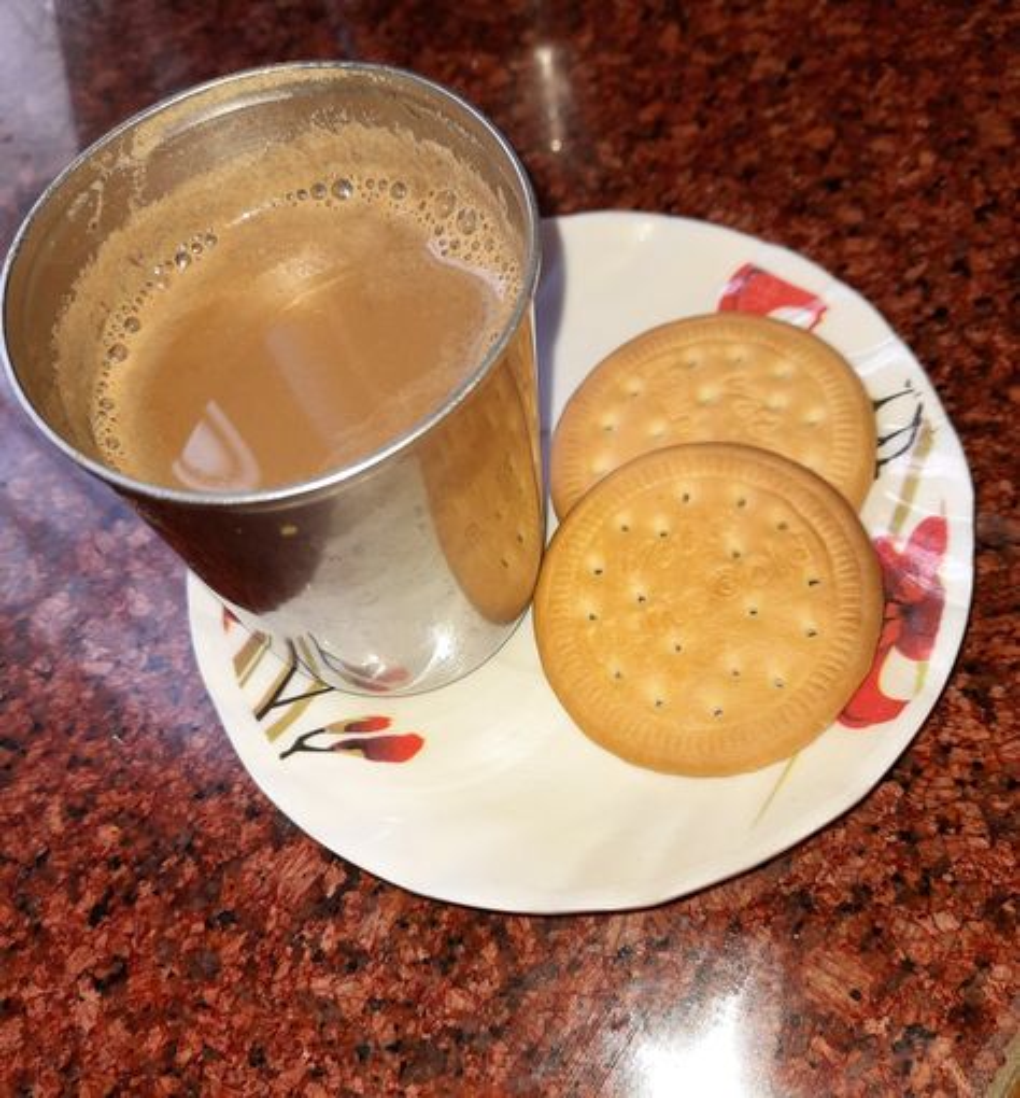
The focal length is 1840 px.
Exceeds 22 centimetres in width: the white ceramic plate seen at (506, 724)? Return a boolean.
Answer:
False
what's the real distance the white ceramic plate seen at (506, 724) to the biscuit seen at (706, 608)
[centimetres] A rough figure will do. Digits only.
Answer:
4
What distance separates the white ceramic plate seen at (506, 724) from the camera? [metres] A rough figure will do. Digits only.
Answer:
0.35
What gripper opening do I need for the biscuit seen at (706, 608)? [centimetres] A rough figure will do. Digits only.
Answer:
6
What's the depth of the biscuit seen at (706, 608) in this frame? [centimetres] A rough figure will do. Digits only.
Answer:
34
